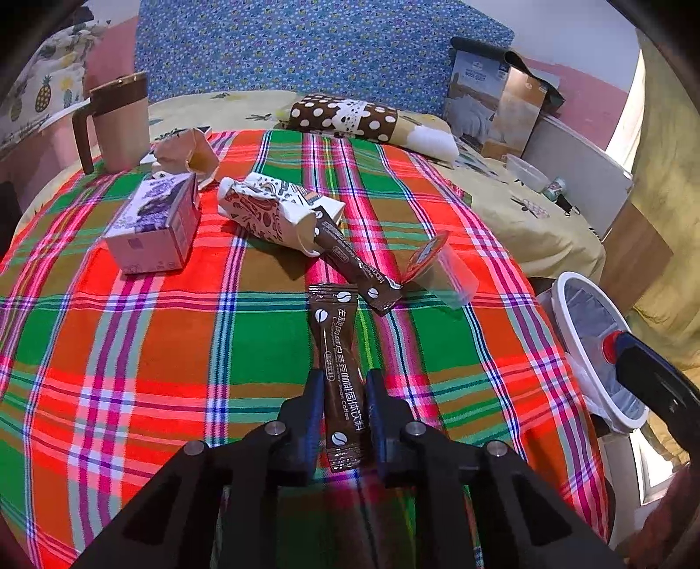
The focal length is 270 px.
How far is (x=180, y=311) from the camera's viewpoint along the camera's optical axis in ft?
0.440

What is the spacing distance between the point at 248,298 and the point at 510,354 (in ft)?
0.591

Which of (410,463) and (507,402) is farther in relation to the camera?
(507,402)

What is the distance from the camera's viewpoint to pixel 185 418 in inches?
4.00

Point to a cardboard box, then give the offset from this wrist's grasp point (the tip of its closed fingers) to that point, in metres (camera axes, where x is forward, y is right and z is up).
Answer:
[499,101], offset (0.611, 0.637, 0.897)

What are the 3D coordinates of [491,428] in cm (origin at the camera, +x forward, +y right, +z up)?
(12.6, 8.2, -6.8)

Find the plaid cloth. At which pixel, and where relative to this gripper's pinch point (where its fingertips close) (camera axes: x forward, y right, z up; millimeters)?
[131, 351], offset (-19, -118, 11)

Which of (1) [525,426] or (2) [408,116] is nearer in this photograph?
(1) [525,426]

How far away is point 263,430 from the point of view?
3.03 inches

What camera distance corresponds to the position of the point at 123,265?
0.131 m

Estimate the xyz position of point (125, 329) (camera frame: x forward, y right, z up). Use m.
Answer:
(0.117, -0.129, -0.013)

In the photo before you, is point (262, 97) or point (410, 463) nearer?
point (410, 463)

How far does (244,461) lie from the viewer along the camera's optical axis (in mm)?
62

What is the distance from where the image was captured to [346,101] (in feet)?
2.003

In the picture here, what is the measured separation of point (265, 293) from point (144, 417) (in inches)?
3.93

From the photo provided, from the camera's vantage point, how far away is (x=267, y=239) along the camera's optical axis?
175 millimetres

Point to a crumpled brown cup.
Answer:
(187, 153)

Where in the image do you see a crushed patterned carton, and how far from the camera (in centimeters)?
[271,212], 15.4 centimeters

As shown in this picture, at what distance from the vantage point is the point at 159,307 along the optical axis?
13.1 cm

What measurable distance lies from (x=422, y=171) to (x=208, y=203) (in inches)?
10.84

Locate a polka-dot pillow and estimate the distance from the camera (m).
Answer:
[350,118], 0.574 m

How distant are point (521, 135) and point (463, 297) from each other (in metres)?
1.322

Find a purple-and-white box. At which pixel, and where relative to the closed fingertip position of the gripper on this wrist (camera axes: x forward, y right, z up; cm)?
[152,221], offset (-1.0, -11.2, 8.4)
